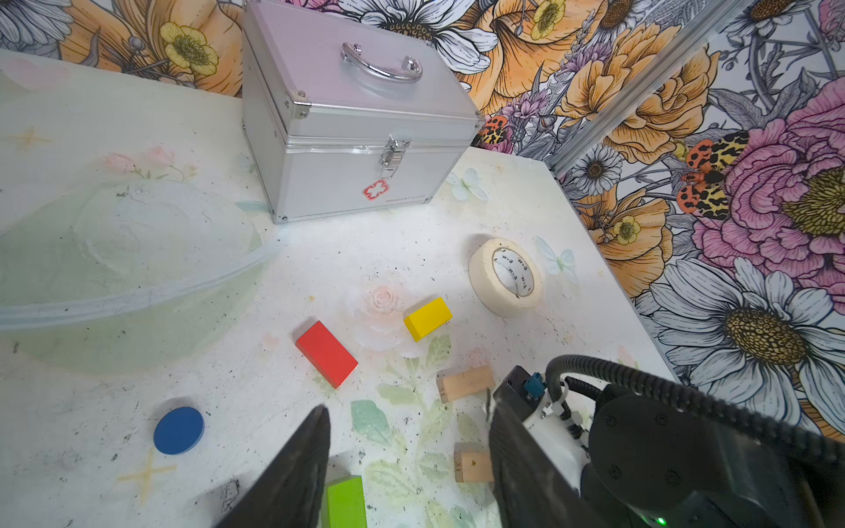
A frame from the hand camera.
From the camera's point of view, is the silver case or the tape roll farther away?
The tape roll
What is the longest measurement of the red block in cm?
Approximately 6.0 cm
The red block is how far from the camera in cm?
Approximately 30.2 cm
